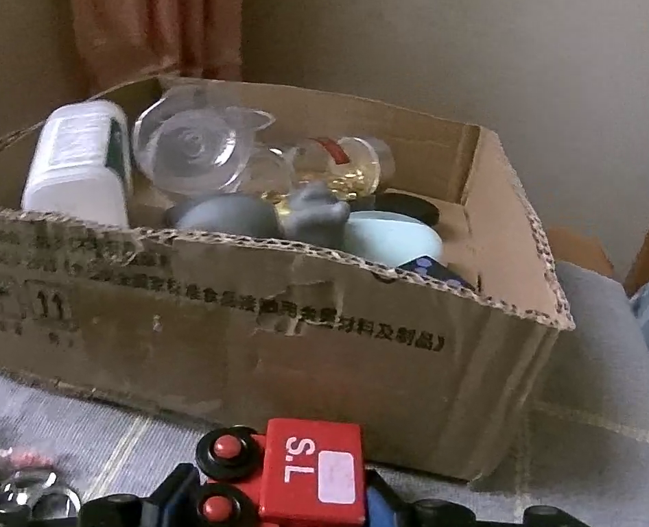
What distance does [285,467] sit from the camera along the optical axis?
4.83 inches

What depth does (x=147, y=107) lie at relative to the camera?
0.352m

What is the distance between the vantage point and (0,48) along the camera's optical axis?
1.798ft

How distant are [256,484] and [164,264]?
0.218 ft

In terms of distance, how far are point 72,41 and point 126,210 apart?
63.5 cm

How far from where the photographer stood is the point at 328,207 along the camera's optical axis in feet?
0.682

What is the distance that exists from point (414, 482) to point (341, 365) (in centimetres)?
5.8

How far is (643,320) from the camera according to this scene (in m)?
0.595

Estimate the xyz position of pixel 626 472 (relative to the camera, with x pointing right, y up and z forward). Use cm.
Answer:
(13.9, -8.6, 18.6)

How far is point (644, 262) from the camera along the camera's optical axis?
673mm

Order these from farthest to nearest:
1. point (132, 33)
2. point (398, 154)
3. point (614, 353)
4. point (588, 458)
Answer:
1. point (132, 33)
2. point (398, 154)
3. point (614, 353)
4. point (588, 458)

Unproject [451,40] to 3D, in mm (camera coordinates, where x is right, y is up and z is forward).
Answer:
(214, 382, 785)

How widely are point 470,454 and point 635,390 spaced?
14.6cm

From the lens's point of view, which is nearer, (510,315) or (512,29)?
(510,315)

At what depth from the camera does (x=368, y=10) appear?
80.7 centimetres

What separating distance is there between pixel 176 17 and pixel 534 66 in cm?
55.1

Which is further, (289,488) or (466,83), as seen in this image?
(466,83)

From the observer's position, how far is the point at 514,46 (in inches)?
29.58

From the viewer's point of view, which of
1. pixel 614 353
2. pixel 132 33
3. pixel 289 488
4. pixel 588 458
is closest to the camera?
pixel 289 488

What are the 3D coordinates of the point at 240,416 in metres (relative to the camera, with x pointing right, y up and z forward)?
(-0.029, -0.052, 0.167)

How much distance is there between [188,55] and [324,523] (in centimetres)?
68.9

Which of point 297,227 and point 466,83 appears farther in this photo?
point 466,83

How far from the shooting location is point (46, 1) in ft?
1.919
